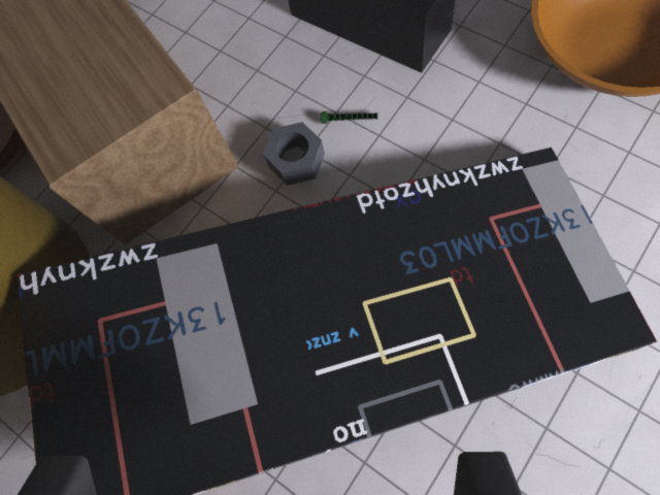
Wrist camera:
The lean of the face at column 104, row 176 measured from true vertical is 0°.
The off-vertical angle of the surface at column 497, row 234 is 79°.
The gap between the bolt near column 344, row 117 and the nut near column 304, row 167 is 1.0 centimetres.
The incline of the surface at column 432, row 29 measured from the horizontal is 90°.
